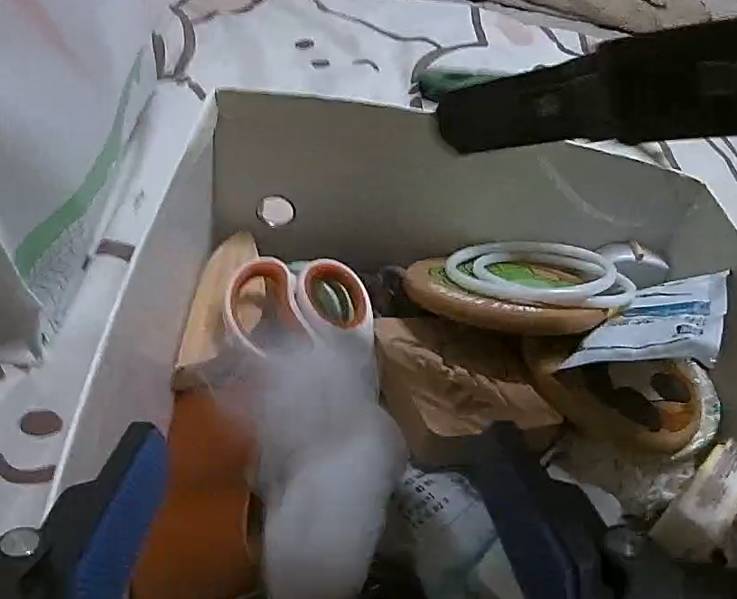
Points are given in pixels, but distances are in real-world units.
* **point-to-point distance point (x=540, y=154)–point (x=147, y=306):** 19.2 cm
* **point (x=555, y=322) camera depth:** 21.6 cm
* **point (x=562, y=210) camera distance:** 27.7 cm
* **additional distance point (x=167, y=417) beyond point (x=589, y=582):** 12.9 cm
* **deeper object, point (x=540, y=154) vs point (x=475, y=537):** point (x=540, y=154)
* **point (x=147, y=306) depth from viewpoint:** 16.3 cm
